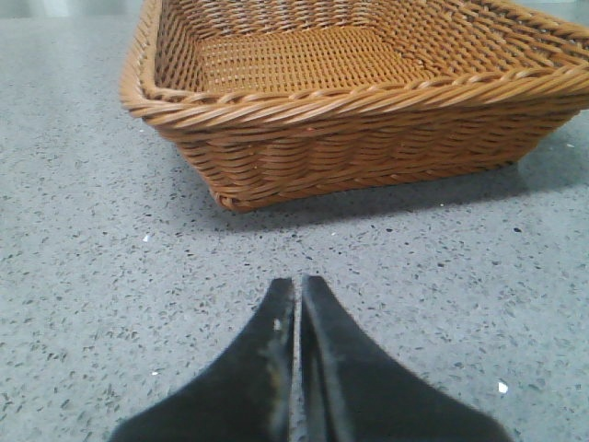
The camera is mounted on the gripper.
Where in the image do you see the brown basket, and how far from the camera (in cm)? (350, 138), 18.9cm
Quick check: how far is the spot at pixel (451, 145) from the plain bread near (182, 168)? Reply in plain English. I can't spot any plain bread.
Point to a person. The camera can't see the person from here.
